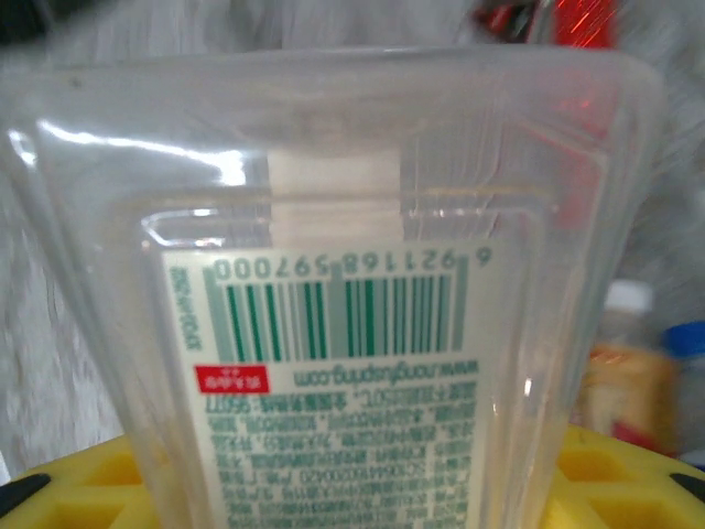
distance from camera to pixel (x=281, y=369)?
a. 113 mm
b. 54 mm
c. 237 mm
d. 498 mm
b. 54 mm
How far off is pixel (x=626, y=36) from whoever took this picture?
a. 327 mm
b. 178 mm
a. 327 mm
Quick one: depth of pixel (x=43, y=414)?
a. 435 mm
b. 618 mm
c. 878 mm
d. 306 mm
d. 306 mm
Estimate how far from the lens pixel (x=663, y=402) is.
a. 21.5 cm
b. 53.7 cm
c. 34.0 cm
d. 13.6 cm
a. 21.5 cm
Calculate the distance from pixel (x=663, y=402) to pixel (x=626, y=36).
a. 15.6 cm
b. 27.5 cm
b. 27.5 cm
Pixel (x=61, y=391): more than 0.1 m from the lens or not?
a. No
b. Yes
b. Yes
